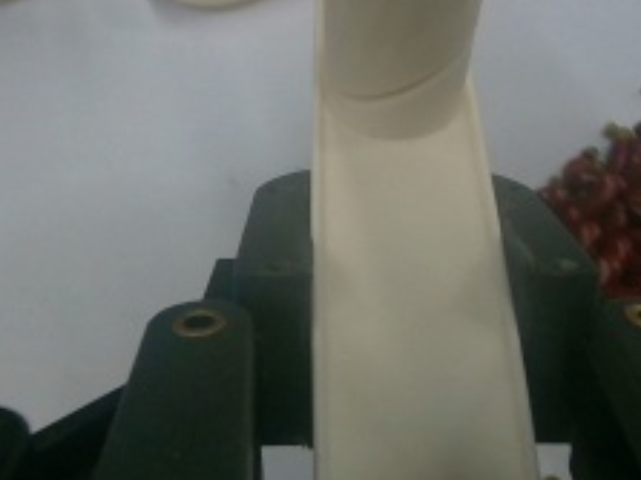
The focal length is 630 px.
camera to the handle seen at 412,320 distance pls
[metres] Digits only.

0.080

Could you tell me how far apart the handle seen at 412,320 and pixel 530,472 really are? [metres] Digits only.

0.022

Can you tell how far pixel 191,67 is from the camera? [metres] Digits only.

0.250

